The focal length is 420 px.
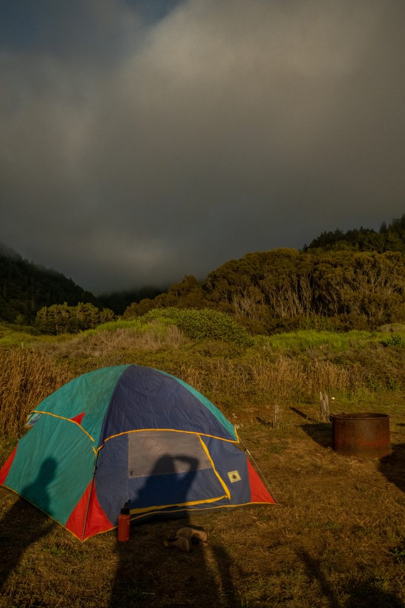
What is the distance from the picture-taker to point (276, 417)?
10109 millimetres

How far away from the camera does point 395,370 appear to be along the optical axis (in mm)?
15141

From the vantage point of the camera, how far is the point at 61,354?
1869cm

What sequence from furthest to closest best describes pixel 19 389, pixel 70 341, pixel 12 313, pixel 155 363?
pixel 12 313
pixel 70 341
pixel 155 363
pixel 19 389

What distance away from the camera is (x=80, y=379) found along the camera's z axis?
6.10m

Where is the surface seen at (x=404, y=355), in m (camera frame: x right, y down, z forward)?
(8.08, 2.05, 16.75)

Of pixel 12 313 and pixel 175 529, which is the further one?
pixel 12 313

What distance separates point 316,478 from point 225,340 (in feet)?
51.5

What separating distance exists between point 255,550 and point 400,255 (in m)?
35.8

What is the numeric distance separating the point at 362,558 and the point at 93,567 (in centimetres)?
254

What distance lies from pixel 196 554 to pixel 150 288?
74.7 metres

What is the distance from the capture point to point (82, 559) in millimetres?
4008

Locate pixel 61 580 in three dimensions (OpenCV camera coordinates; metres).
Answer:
(-1.23, 2.41, 3.67)

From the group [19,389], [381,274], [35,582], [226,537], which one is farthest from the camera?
[381,274]

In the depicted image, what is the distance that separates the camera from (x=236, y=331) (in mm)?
23766

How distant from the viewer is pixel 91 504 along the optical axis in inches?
183

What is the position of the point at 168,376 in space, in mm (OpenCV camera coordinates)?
(-495, 1037, 6035)

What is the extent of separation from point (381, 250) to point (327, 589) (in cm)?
4334

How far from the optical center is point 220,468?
539cm

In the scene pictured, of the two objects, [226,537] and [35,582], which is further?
[226,537]

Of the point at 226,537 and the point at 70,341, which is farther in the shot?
the point at 70,341

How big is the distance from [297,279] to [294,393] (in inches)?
1000

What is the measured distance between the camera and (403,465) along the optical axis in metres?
7.06
